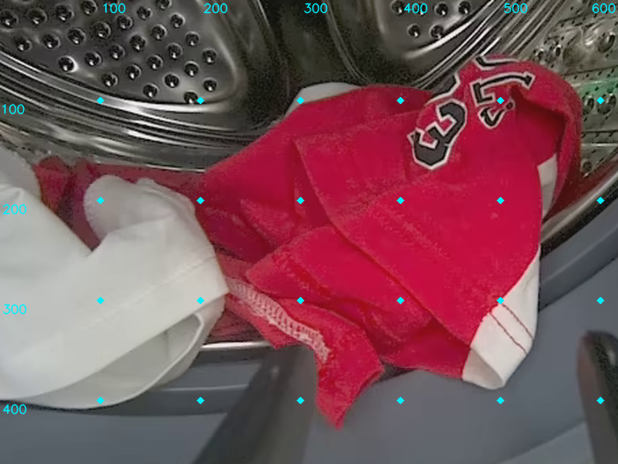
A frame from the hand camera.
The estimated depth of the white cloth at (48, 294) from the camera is 19.1 cm.
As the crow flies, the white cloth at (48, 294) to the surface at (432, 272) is 10.2 cm.
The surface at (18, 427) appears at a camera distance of 19.2 cm.
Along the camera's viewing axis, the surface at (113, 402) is 19.9 cm out.
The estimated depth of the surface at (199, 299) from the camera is 20.5 cm.
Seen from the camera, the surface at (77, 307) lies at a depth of 19.2 cm.
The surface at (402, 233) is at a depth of 19.2 cm.
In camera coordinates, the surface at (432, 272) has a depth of 18.7 cm.
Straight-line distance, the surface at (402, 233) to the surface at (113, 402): 9.2 cm.
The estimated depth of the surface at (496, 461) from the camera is 17.9 cm.
